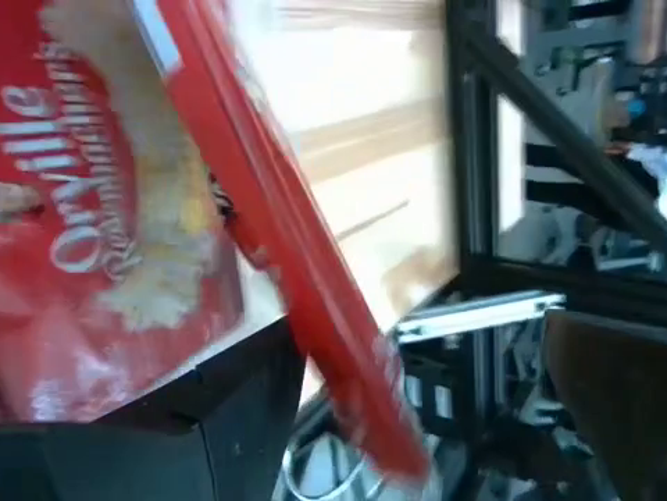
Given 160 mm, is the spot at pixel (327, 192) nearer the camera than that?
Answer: No.
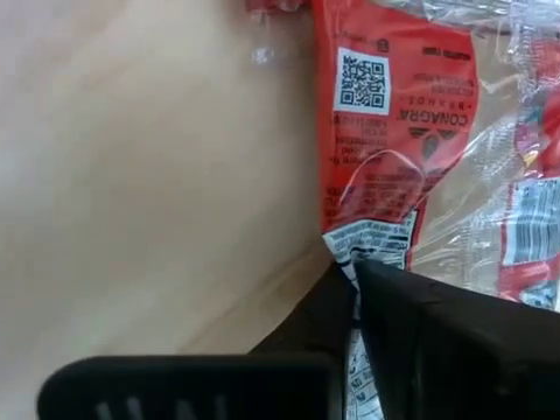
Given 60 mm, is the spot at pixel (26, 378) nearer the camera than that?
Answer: No.
